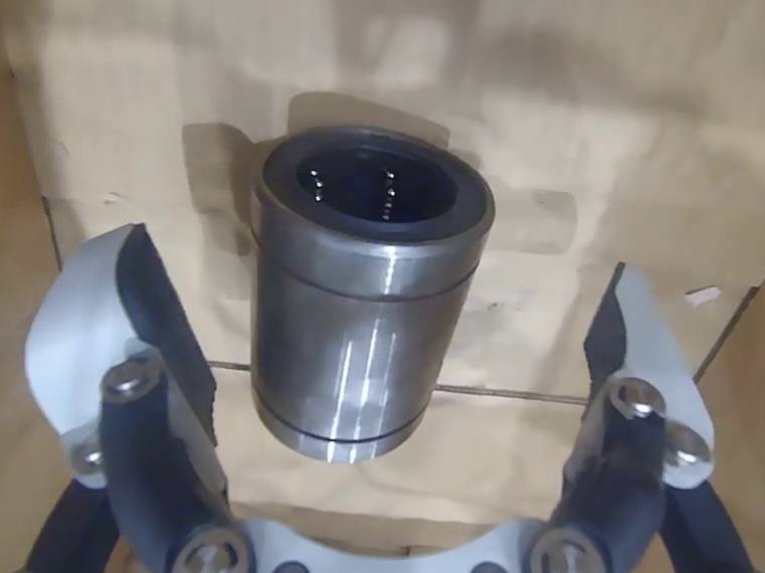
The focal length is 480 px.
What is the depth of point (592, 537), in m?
0.07
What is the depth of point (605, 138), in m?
0.12
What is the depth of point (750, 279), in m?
0.15
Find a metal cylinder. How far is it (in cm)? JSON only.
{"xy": [369, 228], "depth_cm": 8.5}
